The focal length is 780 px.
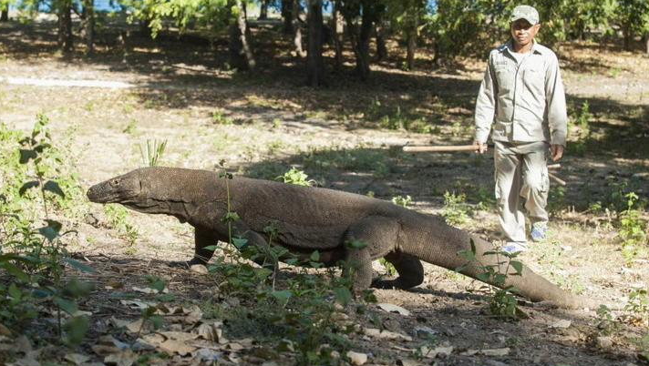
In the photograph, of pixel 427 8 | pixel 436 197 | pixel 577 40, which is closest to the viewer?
pixel 436 197

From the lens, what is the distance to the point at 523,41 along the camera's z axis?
6.07 meters

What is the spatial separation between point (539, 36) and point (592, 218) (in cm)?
757

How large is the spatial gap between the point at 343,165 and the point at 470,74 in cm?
1412

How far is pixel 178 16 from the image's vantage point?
717 inches

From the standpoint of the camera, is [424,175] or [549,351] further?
[424,175]

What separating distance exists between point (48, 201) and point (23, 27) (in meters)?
30.5

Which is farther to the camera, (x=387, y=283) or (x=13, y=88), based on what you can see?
(x=13, y=88)

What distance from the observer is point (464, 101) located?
18034 mm

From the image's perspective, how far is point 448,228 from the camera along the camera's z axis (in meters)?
4.74

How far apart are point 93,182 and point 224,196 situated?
450cm

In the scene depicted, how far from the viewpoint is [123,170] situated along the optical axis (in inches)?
379

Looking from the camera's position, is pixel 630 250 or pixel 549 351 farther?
pixel 630 250

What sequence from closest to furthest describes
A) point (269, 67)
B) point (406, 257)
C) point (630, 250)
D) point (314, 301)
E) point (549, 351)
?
1. point (314, 301)
2. point (549, 351)
3. point (406, 257)
4. point (630, 250)
5. point (269, 67)

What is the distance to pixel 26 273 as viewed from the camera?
12.7 ft

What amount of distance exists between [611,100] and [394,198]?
13278 mm

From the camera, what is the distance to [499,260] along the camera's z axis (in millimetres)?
4874

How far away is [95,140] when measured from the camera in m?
12.1

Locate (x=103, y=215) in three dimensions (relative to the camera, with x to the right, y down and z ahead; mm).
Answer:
(-1985, 291, 6974)

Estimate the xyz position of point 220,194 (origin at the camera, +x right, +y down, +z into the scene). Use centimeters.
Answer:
(-63, 7, 473)

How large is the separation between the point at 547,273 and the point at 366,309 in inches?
76.6

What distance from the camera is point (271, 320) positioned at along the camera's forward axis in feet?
10.4

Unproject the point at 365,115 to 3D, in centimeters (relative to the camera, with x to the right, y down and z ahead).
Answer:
(84, -138, 1583)
